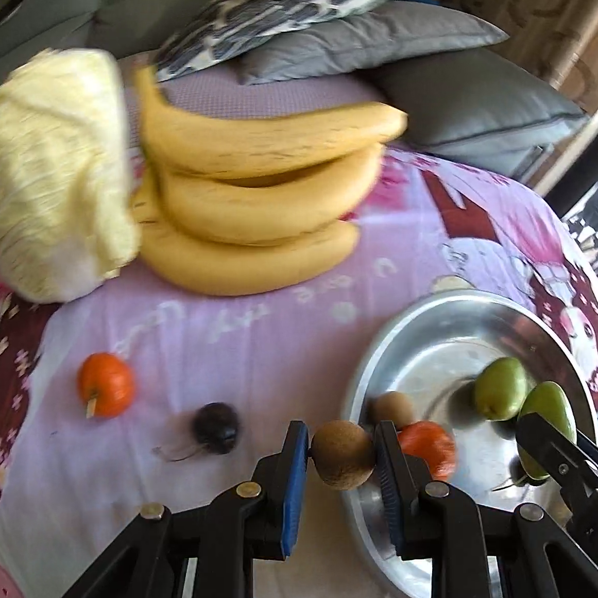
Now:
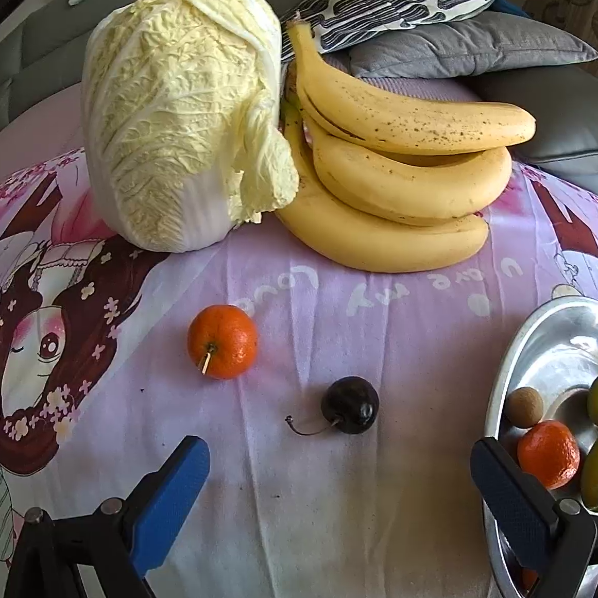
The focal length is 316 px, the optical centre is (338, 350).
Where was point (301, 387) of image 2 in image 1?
[174, 416]
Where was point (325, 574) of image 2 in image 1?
hidden
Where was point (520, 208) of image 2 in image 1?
[403, 202]
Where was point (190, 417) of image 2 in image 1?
[92, 452]
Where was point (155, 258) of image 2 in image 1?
[51, 309]
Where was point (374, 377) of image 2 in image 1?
[237, 398]
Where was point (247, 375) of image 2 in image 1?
[130, 410]
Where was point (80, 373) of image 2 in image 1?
[6, 423]
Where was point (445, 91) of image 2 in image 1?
[338, 88]
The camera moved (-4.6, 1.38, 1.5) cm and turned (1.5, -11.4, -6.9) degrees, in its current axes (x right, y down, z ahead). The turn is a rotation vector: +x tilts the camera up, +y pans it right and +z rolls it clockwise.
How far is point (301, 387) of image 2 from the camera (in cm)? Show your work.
In image 1: (174, 416)
Lens distortion: too large to triangulate
Depth ≈ 16.6 cm
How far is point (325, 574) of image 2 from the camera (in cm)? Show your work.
In image 1: hidden, so can't triangulate
Depth ≈ 12.9 cm
